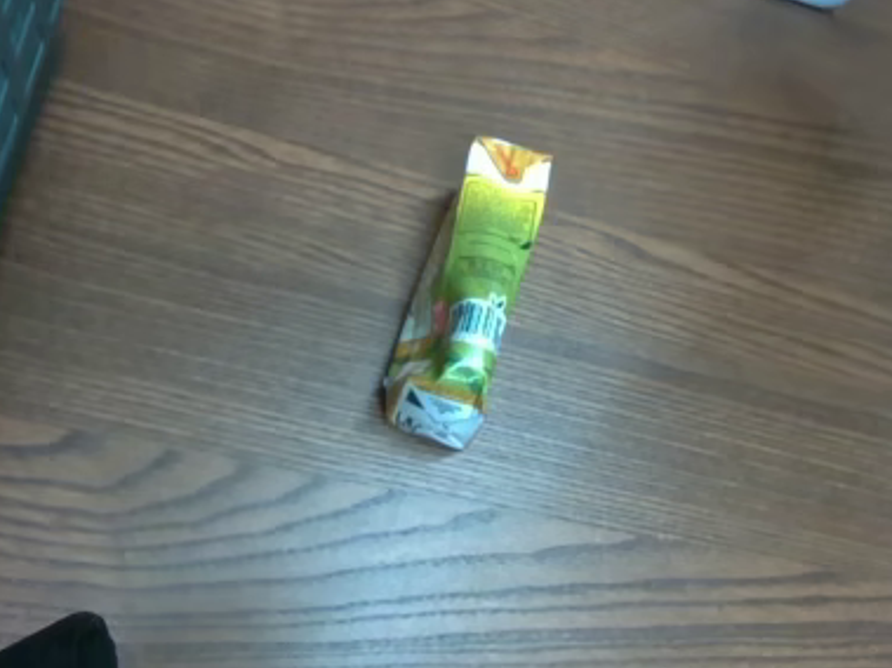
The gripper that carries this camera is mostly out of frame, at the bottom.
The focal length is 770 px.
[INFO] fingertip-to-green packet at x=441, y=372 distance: 218 mm.
